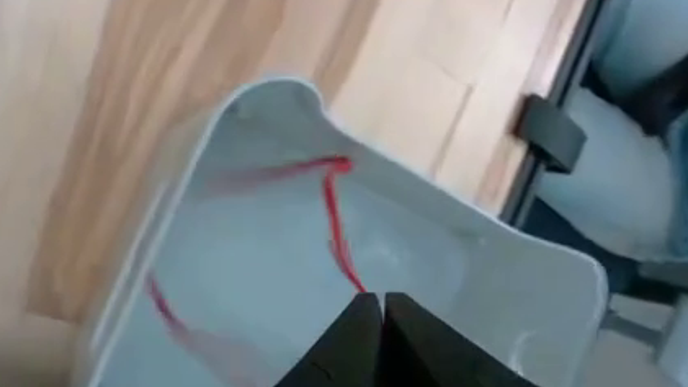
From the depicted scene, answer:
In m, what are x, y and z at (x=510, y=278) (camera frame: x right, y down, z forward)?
(0.086, 0.044, 0.271)

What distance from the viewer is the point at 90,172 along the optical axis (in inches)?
7.84

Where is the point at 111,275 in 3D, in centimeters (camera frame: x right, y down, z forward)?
(-8.9, 3.1, 20.0)

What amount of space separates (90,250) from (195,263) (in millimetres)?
41

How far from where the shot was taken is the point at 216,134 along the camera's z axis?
8.63 inches

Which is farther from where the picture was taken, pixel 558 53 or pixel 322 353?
pixel 558 53

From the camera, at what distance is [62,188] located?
19.5cm

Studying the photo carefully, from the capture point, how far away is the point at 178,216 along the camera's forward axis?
21.5 centimetres

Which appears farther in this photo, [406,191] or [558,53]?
[558,53]

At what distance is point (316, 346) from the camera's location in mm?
78

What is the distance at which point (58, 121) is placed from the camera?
19.2 centimetres

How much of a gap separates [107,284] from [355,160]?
118 mm

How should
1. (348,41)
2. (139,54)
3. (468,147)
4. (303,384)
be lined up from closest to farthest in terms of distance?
(303,384) < (139,54) < (348,41) < (468,147)

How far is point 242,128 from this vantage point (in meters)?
0.225

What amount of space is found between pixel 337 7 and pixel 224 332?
15.4 cm

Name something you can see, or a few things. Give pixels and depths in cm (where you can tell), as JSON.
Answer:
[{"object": "bin", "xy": [272, 97], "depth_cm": 21.5}, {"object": "red rubber band", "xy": [332, 204]}]

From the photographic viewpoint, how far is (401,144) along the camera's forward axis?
0.886 ft

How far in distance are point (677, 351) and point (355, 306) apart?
690mm
